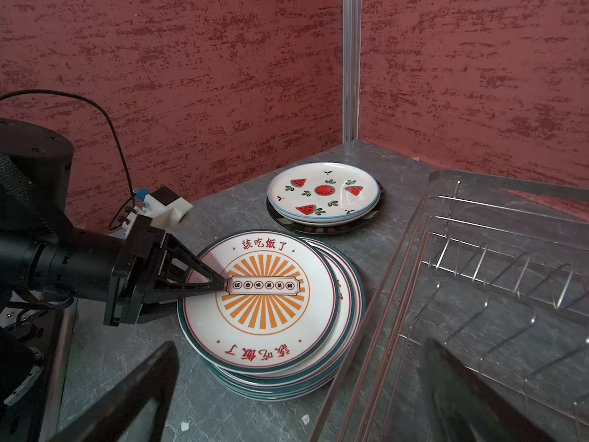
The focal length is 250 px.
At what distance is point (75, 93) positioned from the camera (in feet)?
1.408

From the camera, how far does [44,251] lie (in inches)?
8.02

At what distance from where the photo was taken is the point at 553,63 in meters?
0.365

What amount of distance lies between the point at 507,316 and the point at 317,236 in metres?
0.259

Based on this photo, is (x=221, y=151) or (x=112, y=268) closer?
(x=112, y=268)

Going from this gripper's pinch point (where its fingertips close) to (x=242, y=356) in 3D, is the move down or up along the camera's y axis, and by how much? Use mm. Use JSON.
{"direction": "down", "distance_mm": 74}

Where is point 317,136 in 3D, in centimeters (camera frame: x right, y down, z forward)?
(7.0, -24.0, 74.1)

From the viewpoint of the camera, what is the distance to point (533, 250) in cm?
35.1

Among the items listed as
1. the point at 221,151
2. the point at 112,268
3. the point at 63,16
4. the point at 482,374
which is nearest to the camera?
the point at 112,268

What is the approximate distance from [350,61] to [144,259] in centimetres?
68.5

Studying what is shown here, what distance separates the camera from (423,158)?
0.619 metres

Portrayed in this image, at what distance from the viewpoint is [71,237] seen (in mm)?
218

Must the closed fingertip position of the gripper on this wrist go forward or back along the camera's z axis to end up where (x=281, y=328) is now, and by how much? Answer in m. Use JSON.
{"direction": "forward", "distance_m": 0.172}

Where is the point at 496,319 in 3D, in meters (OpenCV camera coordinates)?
(0.228, 0.104, 0.283)

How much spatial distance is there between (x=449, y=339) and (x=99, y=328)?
0.435 m

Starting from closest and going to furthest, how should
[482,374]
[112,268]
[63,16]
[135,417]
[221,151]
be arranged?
[135,417], [112,268], [482,374], [63,16], [221,151]

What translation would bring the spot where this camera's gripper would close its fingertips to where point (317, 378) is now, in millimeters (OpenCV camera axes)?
(22, 86, 134)

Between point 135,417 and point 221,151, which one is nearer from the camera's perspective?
point 135,417

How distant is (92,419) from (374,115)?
76.4 cm

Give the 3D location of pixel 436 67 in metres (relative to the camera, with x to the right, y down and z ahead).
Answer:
(0.295, -0.298, 0.507)

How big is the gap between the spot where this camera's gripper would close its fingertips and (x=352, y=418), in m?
0.189

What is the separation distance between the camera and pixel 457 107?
502 millimetres

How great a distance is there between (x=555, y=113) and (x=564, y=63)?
0.066 metres

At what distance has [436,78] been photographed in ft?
1.698

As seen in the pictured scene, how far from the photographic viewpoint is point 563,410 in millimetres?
216

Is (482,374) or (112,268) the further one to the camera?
(482,374)
